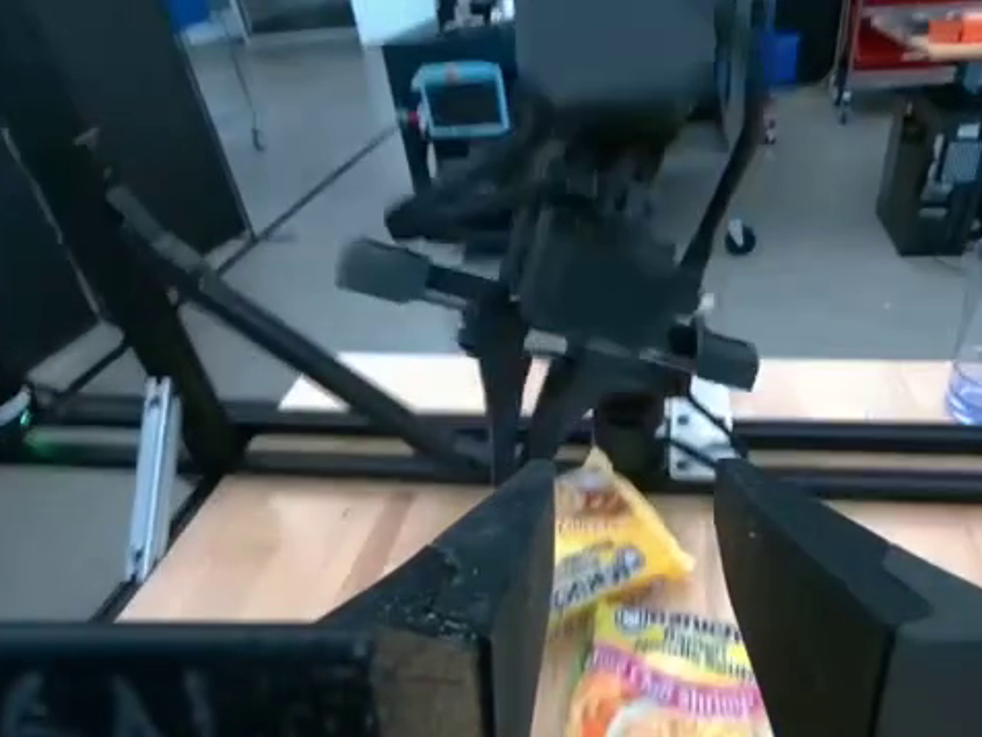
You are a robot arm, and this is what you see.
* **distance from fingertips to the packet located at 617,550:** 14 inches
